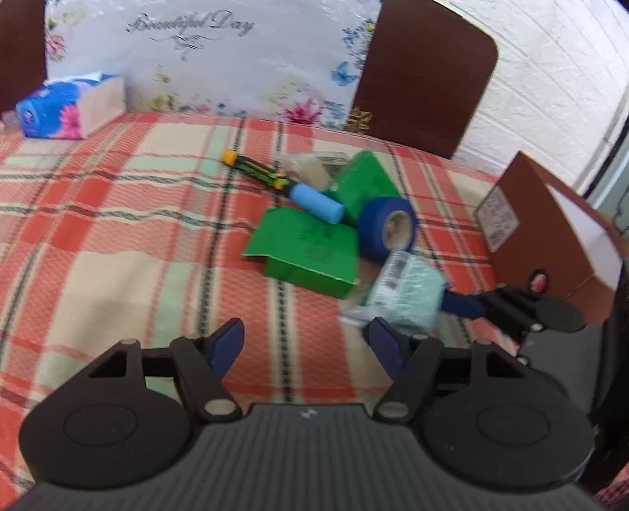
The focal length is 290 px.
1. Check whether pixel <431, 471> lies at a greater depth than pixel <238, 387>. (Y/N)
N.
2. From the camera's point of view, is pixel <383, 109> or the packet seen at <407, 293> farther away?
Pixel <383, 109>.
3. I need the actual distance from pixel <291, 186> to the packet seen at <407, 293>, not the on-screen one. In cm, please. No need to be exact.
About 12 cm.
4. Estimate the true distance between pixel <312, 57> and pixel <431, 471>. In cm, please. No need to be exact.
About 42 cm.
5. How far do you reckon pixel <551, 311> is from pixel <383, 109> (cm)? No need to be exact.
About 36 cm.
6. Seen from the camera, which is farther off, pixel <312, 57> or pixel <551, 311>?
Pixel <312, 57>.
